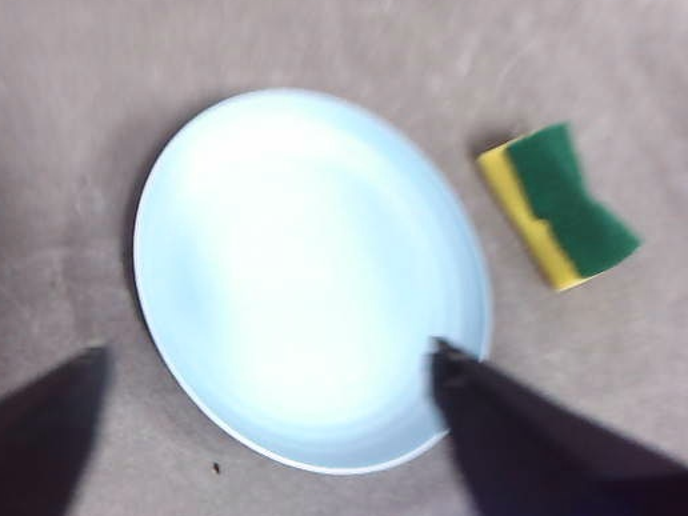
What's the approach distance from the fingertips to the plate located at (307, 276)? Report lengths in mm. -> 185 mm
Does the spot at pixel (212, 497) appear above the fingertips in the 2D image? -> no
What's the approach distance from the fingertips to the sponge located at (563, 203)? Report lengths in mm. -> 268 mm
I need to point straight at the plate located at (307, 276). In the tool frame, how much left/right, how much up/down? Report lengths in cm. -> 1.9 cm right, 6.3 cm down
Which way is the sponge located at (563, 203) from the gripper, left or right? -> right
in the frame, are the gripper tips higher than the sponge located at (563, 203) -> no
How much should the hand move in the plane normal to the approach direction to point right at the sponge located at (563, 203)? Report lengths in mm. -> 192 mm right, 47 mm down
